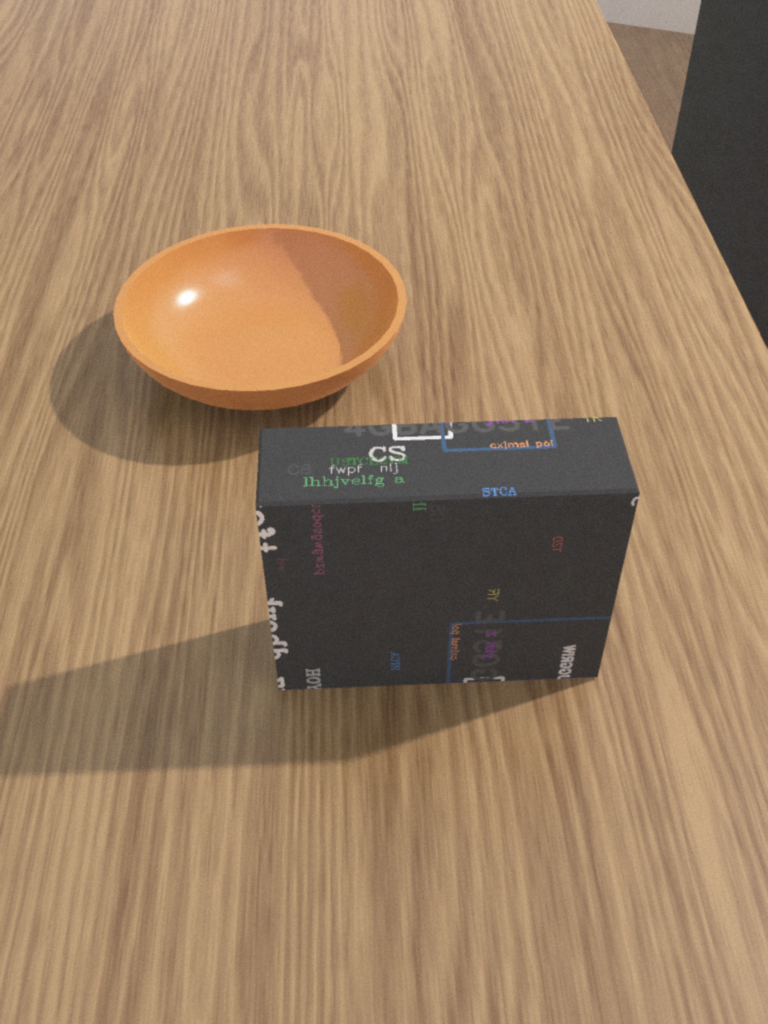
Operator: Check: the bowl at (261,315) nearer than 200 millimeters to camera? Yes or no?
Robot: no
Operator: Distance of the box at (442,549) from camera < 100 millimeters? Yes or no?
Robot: no
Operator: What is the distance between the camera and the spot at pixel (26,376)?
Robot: 402 millimeters
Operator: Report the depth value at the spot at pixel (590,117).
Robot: 552 millimeters
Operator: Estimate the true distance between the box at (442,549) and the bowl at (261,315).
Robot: 193 millimeters
